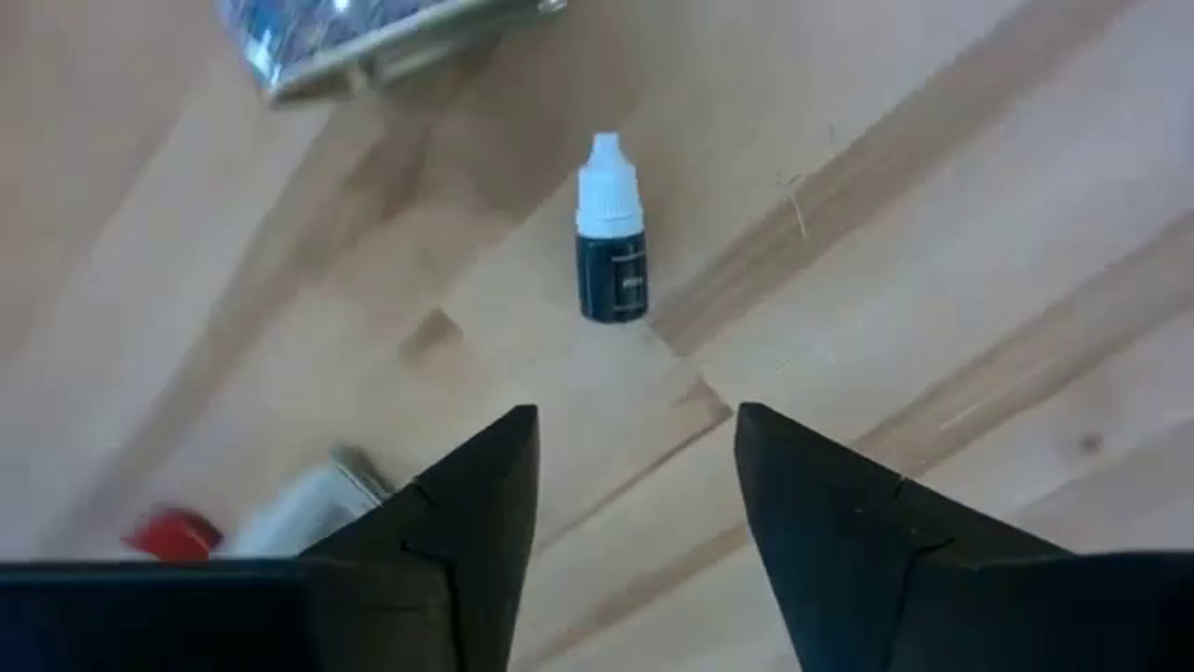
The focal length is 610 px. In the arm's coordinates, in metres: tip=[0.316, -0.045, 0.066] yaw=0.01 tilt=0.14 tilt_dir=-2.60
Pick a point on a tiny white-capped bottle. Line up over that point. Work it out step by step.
Tiny white-capped bottle: pixel (610, 241)
Going straight down, the gripper lands at: (663, 292)
Gap right in the image ~ -0.014 m
Gap up in the image ~ 0.019 m
Image right, in the arm's axes = (cos(yaw), sin(yaw)) = (cos(0.01), sin(0.01)) = (1.000, 0.010)
Image up, in the arm's axes = (-sin(yaw), cos(yaw)) = (-0.010, 1.000)
Move = gap right * image right + gap up * image up = -0.014 * (1.000, 0.010) + 0.019 * (-0.010, 1.000) = (-0.014, 0.019) m
Goal = tip + move = (0.316, -0.045) + (-0.014, 0.019) = (0.302, -0.026) m
Length of the move = sqrt((-0.014)**2 + 0.019**2) = 0.024 m
Already lined up (within 0.02 m)? 0.024 >= 0.02, so no
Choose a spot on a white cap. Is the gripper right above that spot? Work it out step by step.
White cap: pixel (607, 202)
Going straight down, the gripper lands at: (663, 292)
Gap right in the image ~ -0.015 m
Gap up in the image ~ 0.029 m
Image right, in the arm's axes = (cos(yaw), sin(yaw)) = (cos(0.01), sin(0.01)) = (1.000, 0.010)
Image up, in the arm's axes = (-sin(yaw), cos(yaw)) = (-0.010, 1.000)
Move = gap right * image right + gap up * image up = -0.015 * (1.000, 0.010) + 0.029 * (-0.010, 1.000) = (-0.015, 0.029) m
Goal = tip + move = (0.316, -0.045) + (-0.015, 0.029) = (0.301, -0.016) m
Length of the move = sqrt((-0.015)**2 + 0.029**2) = 0.033 m
Lined up (within 0.02 m)? 0.033 >= 0.02, so no
